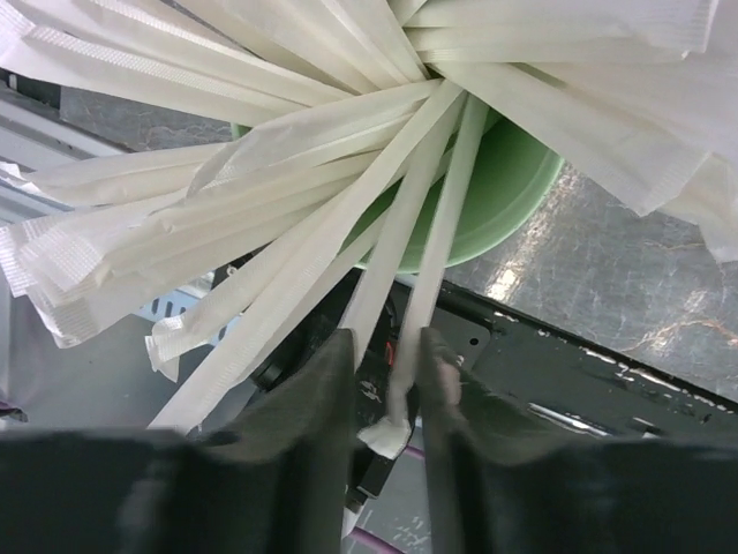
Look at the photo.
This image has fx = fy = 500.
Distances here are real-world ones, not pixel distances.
How far would I have to move to get from the spot at pixel (278, 397) to the spot at pixel (563, 126) in a straight line?

8.6 cm

Depth of the spot at pixel (203, 517) from the viewer?

4.2 cm

What margin of depth does the spot at pixel (278, 397) have over the spot at pixel (198, 526)?

5.3 cm

Is the camera more than 40 cm away from the spot at pixel (578, 314)? (yes/no)

No

What's the depth of the spot at pixel (563, 126) in this frame?

11.2 cm

camera to the spot at pixel (601, 324) distance pls

34.6 cm

Find the distance between the spot at pixel (308, 386) and the camera.

10.1 cm

